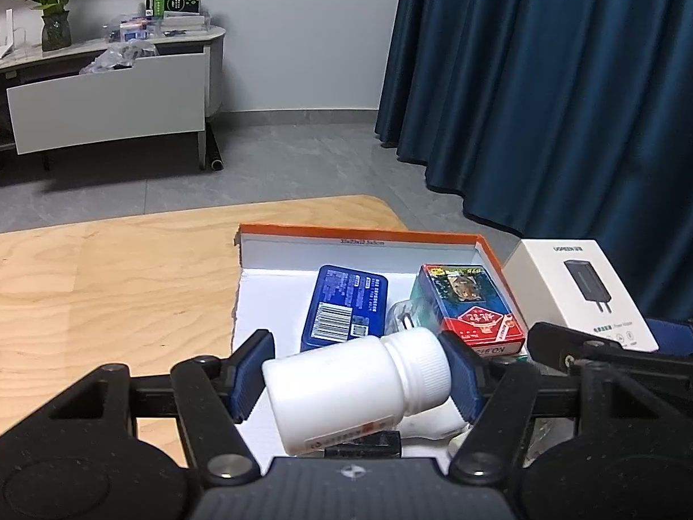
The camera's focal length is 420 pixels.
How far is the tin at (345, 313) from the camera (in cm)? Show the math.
Physical span ≈ 5.4 cm
Edges: (309, 306), (385, 322)
Span in pixels = √((385 - 309)² + (322 - 306)²) = 78 px
Depth = focal length · physical span / span in pixels = 420 · 5.4 / 78 = 29.1 cm
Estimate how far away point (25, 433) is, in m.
0.054
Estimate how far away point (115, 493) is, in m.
0.047
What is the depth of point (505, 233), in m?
1.245
